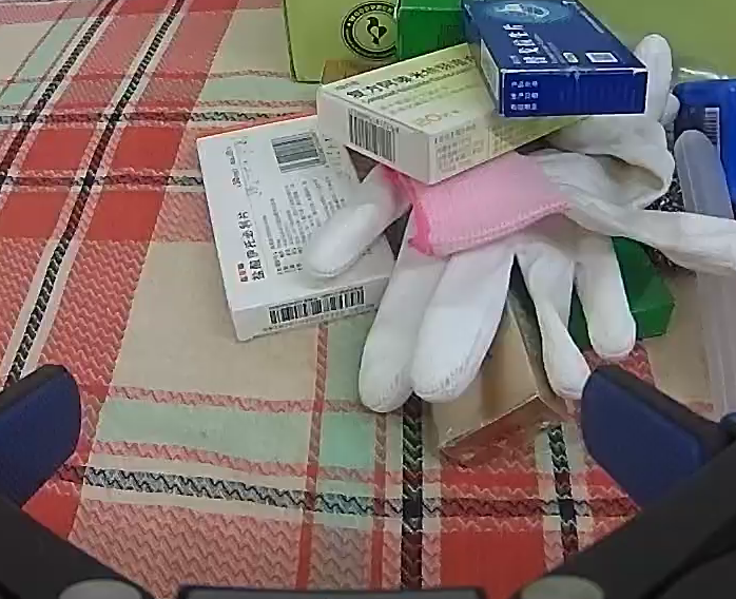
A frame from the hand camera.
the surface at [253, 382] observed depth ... 29 cm.
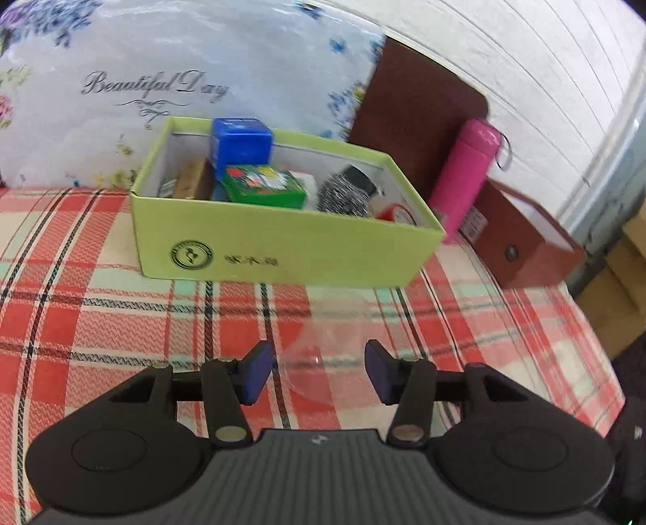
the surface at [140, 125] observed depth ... 27 cm.
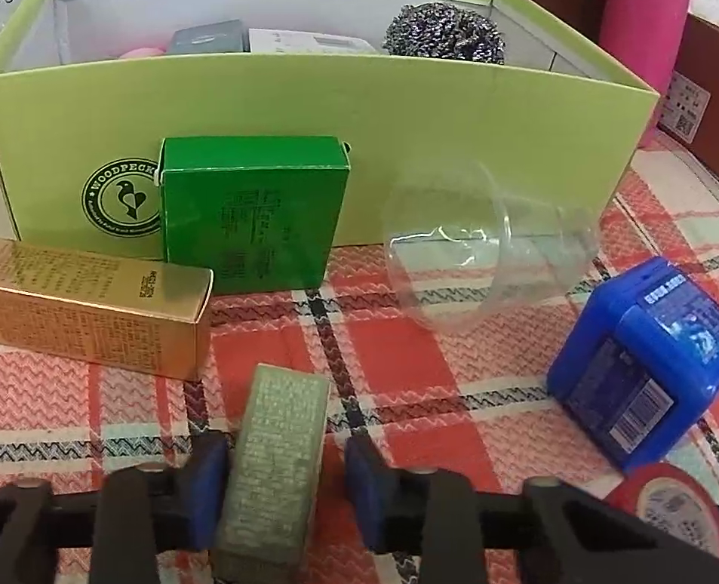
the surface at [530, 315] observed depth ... 24 cm.
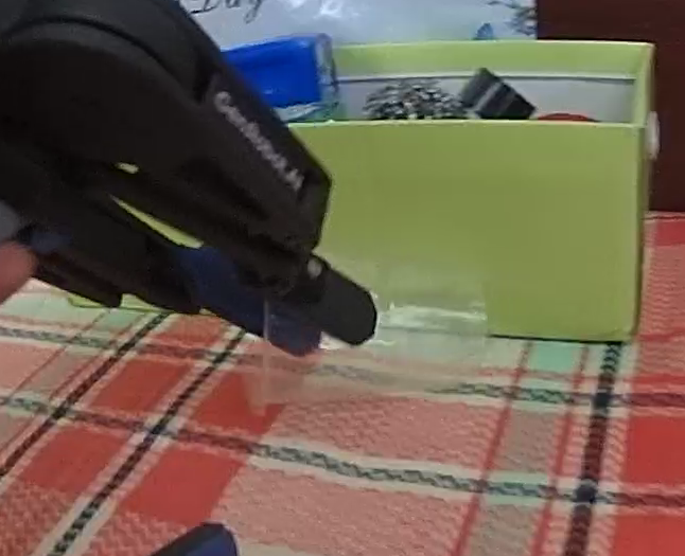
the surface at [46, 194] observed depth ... 16 cm.
